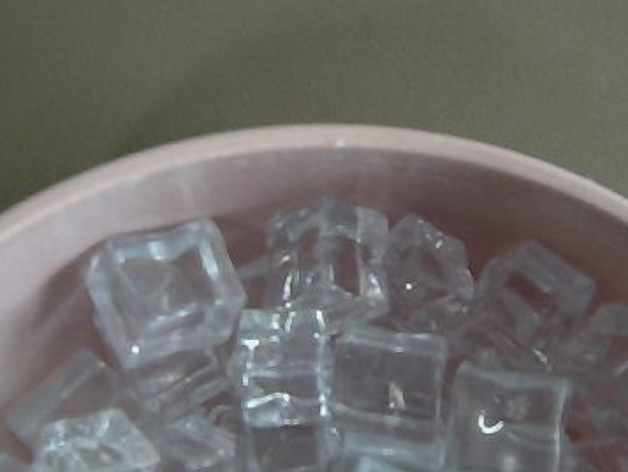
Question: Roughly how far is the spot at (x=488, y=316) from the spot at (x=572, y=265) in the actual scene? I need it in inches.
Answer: around 0.9 in

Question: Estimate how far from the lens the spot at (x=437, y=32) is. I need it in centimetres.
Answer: around 22.3 cm

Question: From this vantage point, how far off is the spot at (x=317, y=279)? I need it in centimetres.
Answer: around 17.5 cm

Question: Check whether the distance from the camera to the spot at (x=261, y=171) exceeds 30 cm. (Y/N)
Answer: N

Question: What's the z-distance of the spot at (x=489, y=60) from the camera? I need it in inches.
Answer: around 8.8 in

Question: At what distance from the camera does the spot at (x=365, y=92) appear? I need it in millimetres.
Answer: around 226 mm

